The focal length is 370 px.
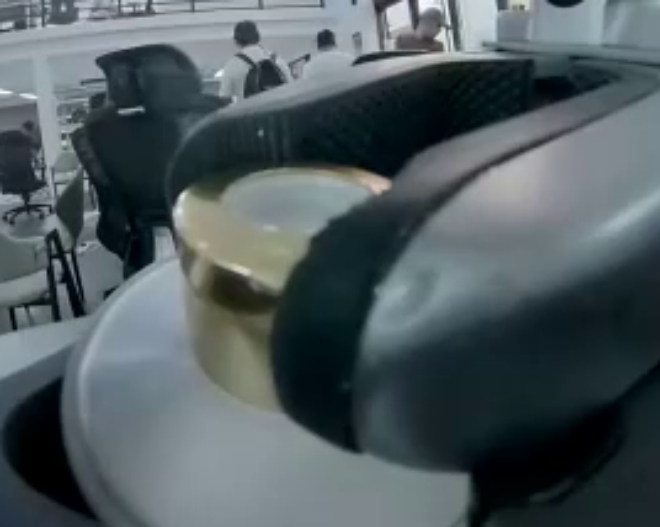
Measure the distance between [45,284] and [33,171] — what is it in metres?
4.009

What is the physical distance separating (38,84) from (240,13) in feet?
12.007

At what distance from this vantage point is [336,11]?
18.401 ft

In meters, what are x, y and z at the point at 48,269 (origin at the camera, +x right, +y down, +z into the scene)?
(-1.010, 0.087, 1.177)

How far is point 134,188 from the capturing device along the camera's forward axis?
105.5 centimetres

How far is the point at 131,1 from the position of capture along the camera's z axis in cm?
465.6

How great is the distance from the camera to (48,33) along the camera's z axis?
406.2 cm

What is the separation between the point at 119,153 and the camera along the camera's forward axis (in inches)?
38.29

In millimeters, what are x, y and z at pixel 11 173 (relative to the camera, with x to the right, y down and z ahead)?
(-4116, -865, 3761)

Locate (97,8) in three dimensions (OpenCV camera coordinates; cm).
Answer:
(-397.6, -404.2, 448.5)

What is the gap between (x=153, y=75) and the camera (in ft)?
2.653

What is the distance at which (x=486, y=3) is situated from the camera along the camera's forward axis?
3.572 metres

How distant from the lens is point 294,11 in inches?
212.94

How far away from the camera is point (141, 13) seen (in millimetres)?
4775

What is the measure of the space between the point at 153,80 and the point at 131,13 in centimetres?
602.7

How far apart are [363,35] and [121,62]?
5.746 meters
